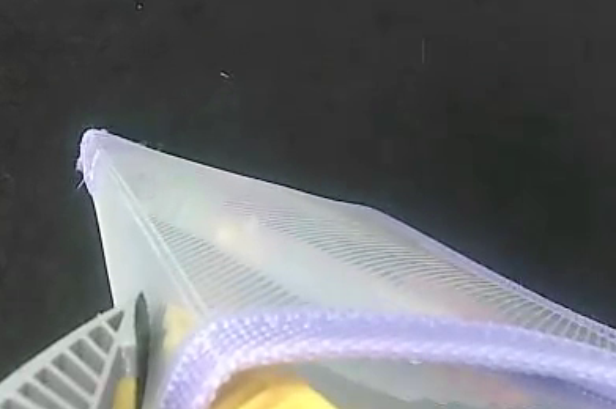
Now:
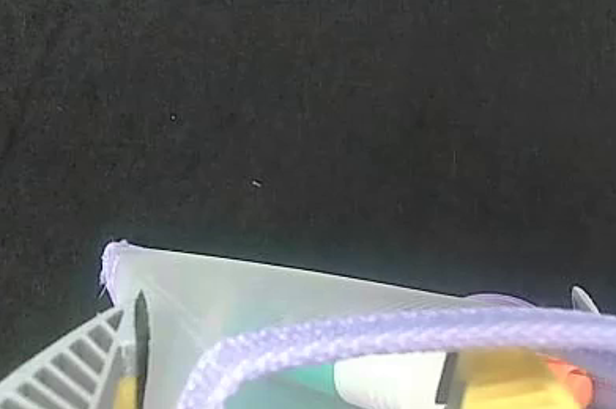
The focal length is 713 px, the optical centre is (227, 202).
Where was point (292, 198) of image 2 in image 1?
[258, 90]
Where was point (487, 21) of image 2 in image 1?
out of view
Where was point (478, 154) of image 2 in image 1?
[443, 47]
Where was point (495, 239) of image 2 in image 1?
[457, 131]
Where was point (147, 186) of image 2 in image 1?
[114, 76]
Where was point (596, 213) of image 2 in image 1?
[557, 106]
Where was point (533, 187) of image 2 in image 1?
[496, 81]
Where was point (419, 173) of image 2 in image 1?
[385, 66]
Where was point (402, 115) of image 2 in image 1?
[369, 7]
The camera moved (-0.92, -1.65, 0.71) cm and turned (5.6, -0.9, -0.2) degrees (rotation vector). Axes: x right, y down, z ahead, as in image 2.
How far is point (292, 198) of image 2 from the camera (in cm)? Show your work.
Same point in image 1: (258, 90)
Lens distortion: small
Corrected for the turn = (258, 90) rotated by (-5.6, 0.9, 0.2) degrees = (269, 161)
Shift in y = 161 − 198 = -37 px
Pixels from centre = 161 − 202 = -41 px
Depth = (focal length × move down − pixels from centre × move ahead) ÷ shift = (713 × (-1.65) − (-41) × 0.71) ÷ (-37) = (-1176.45 − (-29.11)) ÷ (-37) = -1147.34 ÷ (-37) = 31.0 cm
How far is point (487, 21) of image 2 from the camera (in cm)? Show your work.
Same point in image 1: out of view, so can't triangulate
Depth by eye ≈ 32.9 cm
